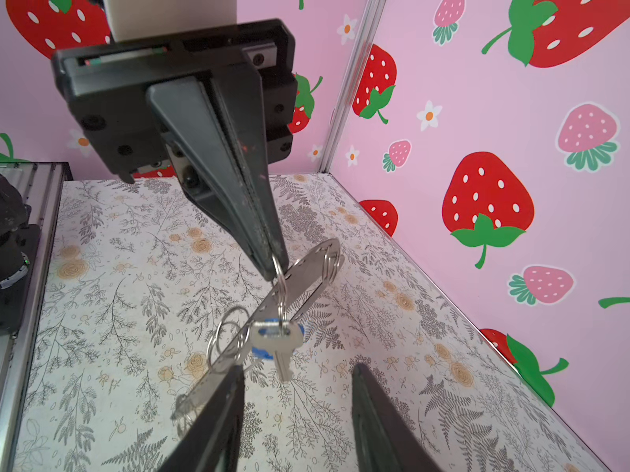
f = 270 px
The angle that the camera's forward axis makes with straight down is 53 degrees.
